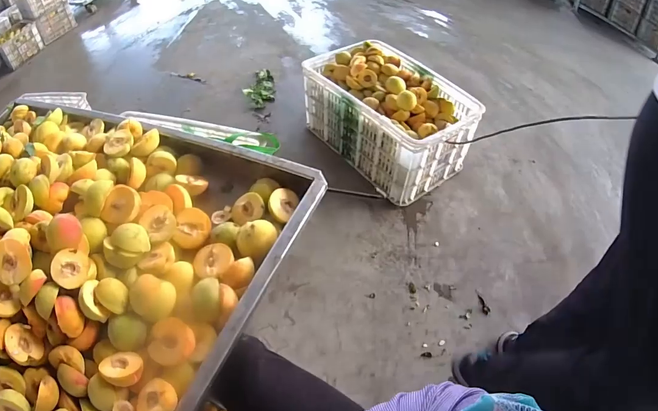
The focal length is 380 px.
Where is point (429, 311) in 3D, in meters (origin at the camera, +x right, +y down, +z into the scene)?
(0.274, 0.273, 0.949)

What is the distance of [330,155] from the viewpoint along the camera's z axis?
131.4 centimetres

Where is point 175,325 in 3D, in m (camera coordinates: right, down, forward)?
(-0.198, 0.153, 0.439)

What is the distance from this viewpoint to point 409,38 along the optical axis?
6.349 ft

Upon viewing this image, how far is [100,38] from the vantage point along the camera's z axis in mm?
2115

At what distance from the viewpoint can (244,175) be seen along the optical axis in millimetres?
655

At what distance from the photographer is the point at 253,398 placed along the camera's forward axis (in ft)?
1.574

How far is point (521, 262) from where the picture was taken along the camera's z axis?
1.057m

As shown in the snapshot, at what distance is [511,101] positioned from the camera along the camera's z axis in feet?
5.342

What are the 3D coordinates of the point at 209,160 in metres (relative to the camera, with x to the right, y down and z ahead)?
(-0.220, -0.088, 0.675)

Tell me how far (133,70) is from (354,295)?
67.97 inches

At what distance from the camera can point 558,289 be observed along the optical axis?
3.393 feet

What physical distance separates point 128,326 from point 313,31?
178.8 cm

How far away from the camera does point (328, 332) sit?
0.900 m

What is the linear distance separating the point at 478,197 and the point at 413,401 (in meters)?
1.013
